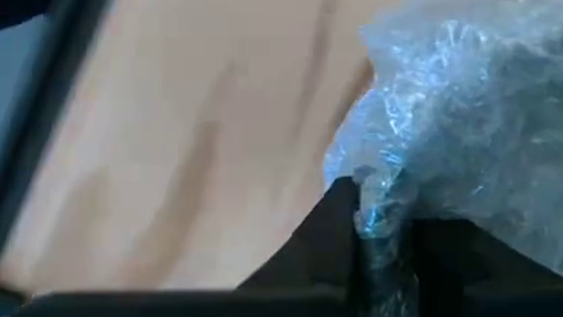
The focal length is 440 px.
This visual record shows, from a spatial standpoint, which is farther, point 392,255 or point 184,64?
point 184,64

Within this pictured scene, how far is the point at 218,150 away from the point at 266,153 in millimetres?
20

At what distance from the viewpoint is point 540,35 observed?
0.068 metres

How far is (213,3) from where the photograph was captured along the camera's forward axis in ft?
0.559

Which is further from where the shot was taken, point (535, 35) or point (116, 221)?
point (116, 221)

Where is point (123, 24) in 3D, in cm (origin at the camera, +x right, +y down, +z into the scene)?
(-6.2, -5.3, 17.9)

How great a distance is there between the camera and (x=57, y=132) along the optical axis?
0.192 metres

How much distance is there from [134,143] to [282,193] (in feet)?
0.211

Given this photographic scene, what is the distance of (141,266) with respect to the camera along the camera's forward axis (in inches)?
7.78

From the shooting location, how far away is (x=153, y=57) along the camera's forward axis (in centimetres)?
17.9

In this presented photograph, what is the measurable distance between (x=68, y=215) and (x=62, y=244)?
14mm

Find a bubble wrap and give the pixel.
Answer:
[551, 101]

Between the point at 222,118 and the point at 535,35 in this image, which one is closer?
the point at 535,35

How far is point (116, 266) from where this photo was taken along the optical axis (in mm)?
200

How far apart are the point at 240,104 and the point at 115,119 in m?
0.053

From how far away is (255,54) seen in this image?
17.1 cm

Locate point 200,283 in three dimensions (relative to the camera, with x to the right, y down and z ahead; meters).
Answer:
(-0.033, 0.053, 0.194)

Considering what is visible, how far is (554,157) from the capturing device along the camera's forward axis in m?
0.083
